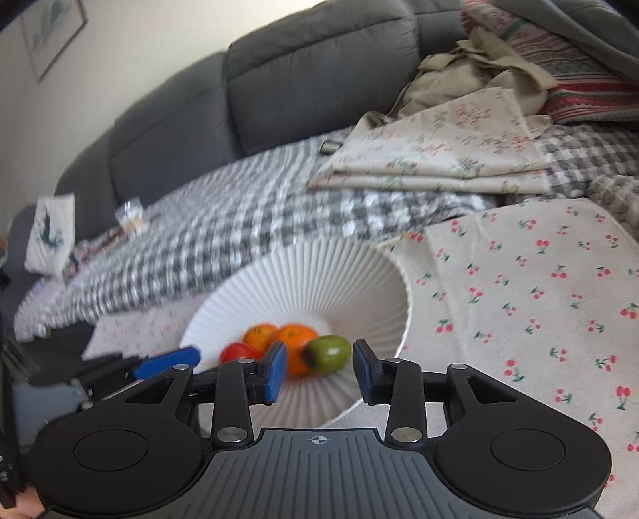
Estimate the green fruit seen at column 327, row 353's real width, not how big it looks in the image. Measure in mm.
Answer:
35
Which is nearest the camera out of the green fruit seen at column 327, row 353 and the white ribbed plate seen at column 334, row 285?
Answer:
green fruit
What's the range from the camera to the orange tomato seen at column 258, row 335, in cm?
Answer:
24.5
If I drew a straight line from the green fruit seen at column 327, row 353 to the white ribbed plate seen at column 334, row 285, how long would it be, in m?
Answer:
0.093
